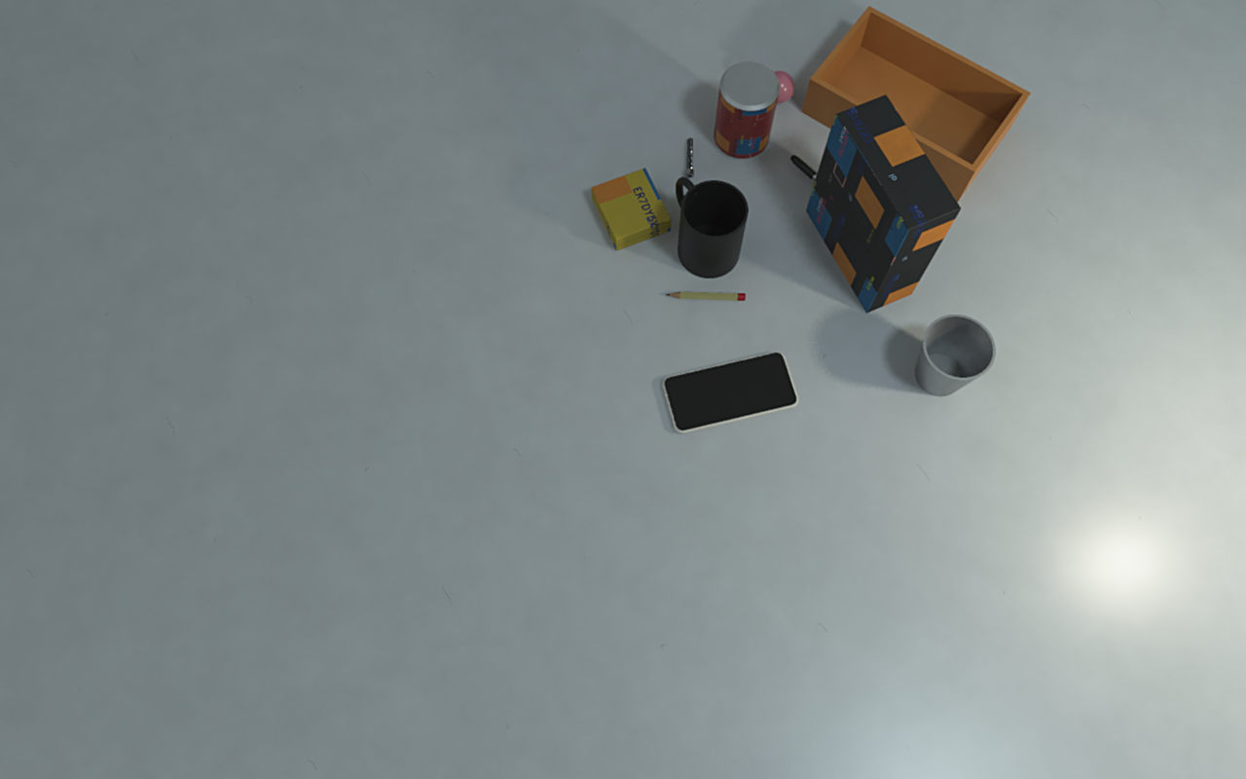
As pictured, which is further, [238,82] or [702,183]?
[238,82]

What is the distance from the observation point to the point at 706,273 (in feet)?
4.040

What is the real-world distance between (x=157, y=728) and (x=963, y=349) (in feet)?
3.263

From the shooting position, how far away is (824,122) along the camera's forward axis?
1321mm

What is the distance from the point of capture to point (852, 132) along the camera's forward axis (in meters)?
1.081

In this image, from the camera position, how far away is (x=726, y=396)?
1.178m

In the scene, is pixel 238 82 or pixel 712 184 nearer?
pixel 712 184

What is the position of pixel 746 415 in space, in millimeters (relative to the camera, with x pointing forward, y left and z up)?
(1169, -145, -30)

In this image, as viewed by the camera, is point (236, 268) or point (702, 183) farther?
point (236, 268)

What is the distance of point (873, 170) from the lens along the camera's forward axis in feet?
3.487

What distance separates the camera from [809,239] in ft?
4.146

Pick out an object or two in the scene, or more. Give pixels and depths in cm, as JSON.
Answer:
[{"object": "bin", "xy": [920, 93], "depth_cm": 133.9}, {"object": "pencil", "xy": [709, 295], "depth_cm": 122.6}]

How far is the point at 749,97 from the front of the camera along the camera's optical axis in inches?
47.66

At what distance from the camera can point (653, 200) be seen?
1253mm

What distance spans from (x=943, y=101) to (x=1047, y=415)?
453 millimetres

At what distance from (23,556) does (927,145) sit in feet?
3.849

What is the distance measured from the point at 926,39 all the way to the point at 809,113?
0.173 meters

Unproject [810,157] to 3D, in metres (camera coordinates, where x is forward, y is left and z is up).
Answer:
(1.308, -0.247, 0.307)
